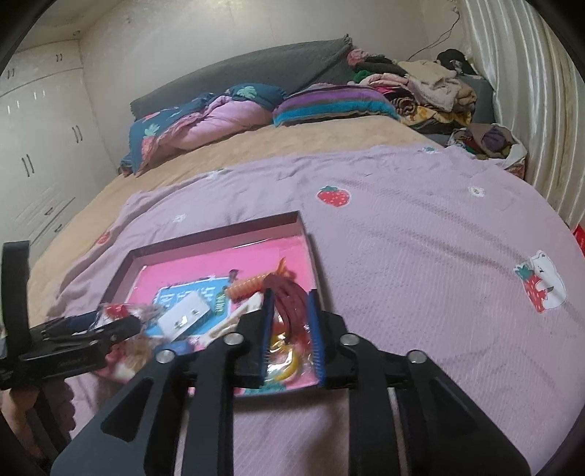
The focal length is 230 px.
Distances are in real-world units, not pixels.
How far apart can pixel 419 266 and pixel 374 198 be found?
0.510 feet

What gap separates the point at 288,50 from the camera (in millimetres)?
1422

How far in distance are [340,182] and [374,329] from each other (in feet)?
0.979

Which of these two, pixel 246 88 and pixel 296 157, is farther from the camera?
pixel 246 88

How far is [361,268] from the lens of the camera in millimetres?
242

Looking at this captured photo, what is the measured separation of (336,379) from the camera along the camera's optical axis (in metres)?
0.067

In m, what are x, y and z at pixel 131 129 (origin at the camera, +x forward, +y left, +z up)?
(1.045, 1.030, 0.718)

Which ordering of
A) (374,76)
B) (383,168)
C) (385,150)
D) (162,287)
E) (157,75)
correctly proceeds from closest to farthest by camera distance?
(162,287)
(383,168)
(385,150)
(374,76)
(157,75)

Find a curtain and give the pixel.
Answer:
(530, 110)

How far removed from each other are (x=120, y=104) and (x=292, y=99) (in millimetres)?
2180

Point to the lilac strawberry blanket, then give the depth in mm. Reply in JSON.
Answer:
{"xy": [421, 256], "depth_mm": 231}

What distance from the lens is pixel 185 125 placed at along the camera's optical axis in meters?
1.016

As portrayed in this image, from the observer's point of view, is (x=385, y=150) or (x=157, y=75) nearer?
(x=385, y=150)

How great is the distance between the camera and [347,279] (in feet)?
0.773

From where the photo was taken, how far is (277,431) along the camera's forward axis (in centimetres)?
13.0

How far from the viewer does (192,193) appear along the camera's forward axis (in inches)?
20.21

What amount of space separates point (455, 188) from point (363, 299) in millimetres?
298

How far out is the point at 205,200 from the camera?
0.467 metres

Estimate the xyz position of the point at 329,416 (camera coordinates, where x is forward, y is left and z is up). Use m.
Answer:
(0.134, -0.030, -0.137)

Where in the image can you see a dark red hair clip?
[289,297]
